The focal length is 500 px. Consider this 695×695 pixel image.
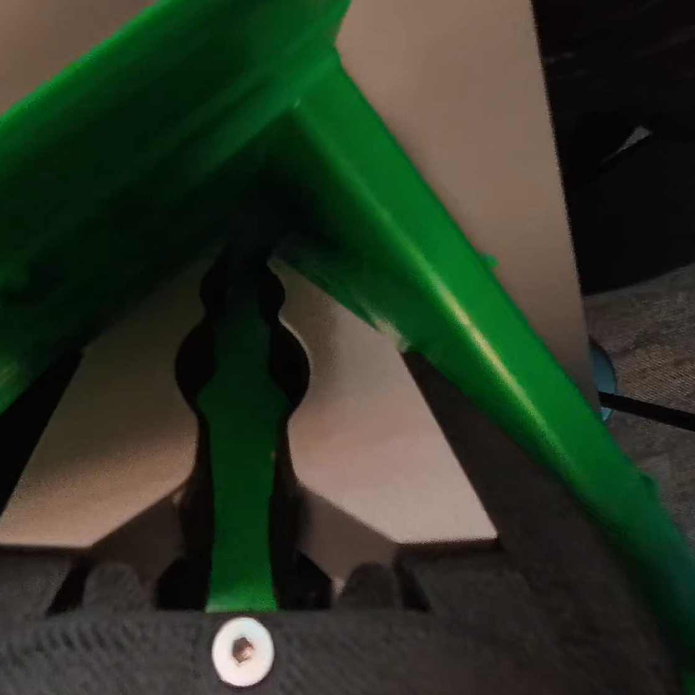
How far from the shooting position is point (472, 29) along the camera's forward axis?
0.170 meters

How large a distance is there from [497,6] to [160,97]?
0.518 feet

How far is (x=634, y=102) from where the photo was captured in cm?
24.0

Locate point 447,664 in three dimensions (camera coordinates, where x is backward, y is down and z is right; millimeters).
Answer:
(-55, 31, 9)

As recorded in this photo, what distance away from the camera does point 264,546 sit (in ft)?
0.541

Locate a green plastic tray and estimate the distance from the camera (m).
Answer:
[51,203], 0.059 m

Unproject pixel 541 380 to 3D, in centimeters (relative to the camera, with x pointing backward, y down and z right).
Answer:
(-12.7, 0.6, 4.1)

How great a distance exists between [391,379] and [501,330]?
0.040m

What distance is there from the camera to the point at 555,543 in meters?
0.073

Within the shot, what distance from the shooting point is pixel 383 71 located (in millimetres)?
161

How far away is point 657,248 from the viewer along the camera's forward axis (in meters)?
0.367

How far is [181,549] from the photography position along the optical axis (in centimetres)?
7.1

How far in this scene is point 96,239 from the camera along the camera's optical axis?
0.080 m
